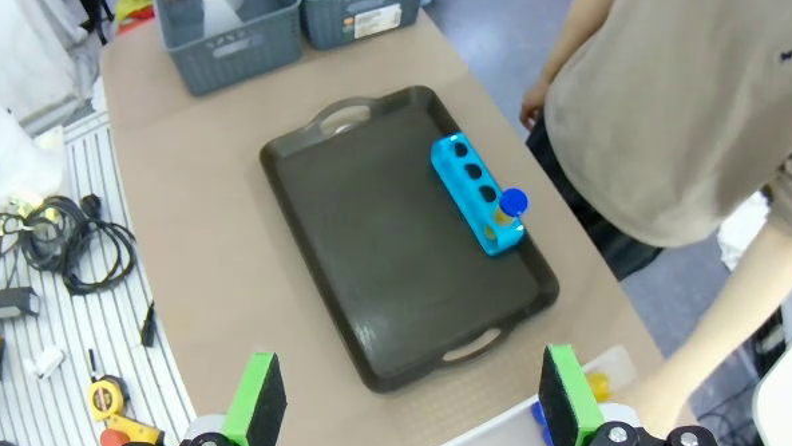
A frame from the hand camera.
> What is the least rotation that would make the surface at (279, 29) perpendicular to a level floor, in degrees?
About 6 deg
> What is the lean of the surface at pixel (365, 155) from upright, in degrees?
About 90 deg
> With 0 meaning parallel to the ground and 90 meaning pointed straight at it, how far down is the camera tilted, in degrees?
About 66 deg
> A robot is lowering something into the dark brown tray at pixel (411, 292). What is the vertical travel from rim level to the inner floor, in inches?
About 0.9 inches
